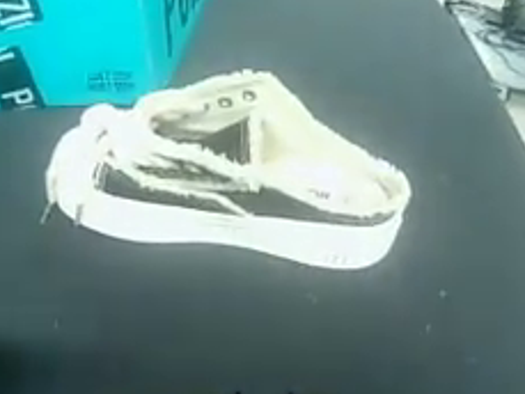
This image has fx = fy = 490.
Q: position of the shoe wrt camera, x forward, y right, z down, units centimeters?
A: (29.5, -6.4, -3.9)
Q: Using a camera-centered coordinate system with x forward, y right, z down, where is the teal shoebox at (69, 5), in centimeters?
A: (37.7, -16.9, -18.6)
